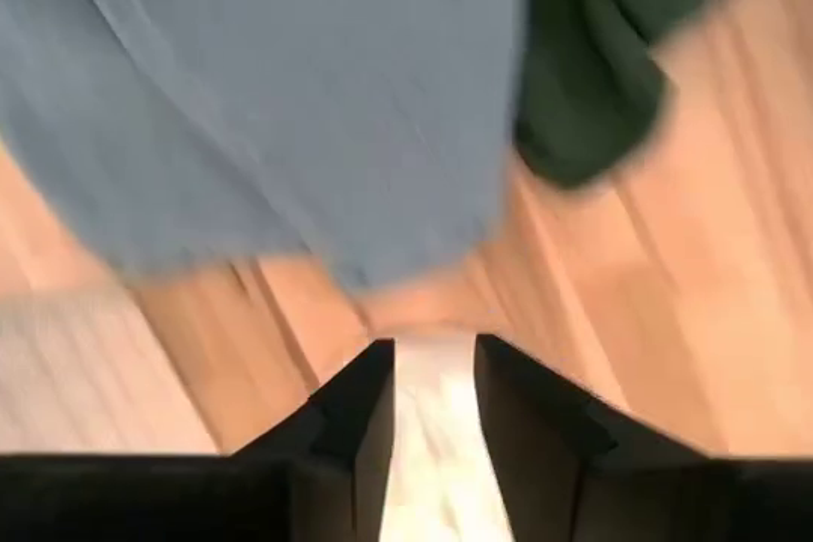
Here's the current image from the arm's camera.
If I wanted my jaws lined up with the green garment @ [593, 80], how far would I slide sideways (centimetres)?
right 9.8 cm
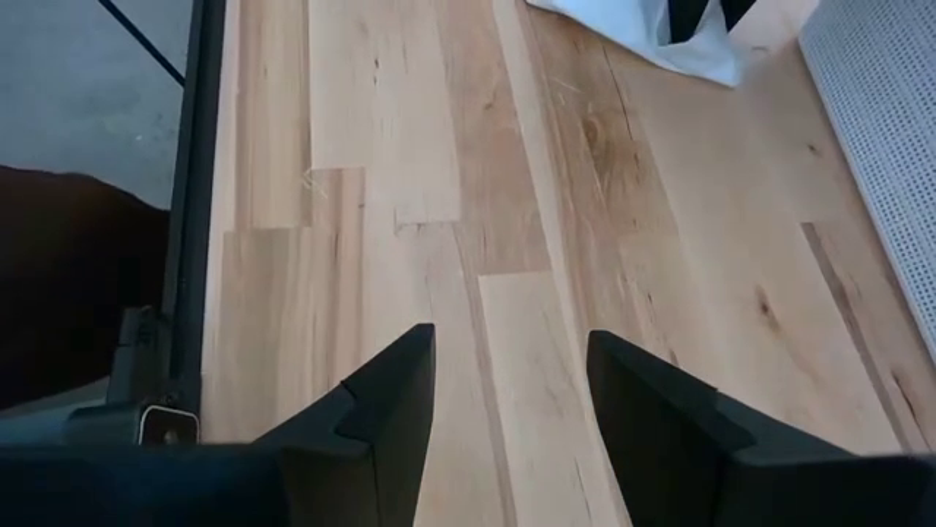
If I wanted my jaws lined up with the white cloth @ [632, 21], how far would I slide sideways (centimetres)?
right 10.7 cm
